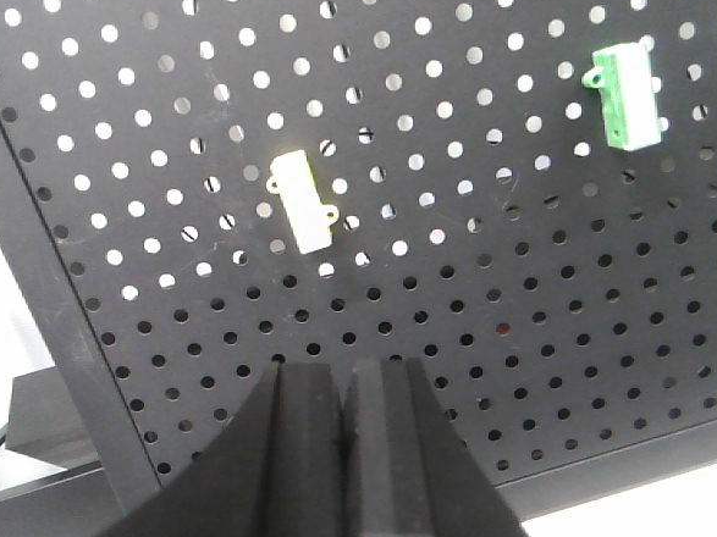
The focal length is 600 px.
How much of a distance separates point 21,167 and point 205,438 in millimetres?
133

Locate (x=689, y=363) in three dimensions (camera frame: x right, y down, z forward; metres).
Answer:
(0.142, 0.040, 0.266)

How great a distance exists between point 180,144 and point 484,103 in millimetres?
117

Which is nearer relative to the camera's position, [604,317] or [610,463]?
[604,317]

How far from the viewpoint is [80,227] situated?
0.765 ft

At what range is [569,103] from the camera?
231 mm

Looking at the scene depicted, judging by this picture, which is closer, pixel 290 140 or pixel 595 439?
pixel 290 140

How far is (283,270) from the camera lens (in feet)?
0.797

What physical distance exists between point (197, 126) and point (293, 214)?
0.050m

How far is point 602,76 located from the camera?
22.4cm

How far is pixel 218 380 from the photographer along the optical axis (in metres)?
0.254

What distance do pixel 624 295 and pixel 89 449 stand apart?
0.893 feet

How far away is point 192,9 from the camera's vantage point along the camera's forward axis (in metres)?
0.217

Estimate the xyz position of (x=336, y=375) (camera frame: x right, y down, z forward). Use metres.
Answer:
(-0.009, 0.046, 0.259)

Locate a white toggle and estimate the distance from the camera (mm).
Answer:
(304, 200), 219 mm

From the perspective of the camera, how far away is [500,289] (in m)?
0.251

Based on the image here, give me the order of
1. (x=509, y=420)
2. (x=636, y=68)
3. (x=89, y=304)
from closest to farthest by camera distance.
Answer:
(x=636, y=68) → (x=89, y=304) → (x=509, y=420)

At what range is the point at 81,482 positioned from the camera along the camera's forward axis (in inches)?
11.77
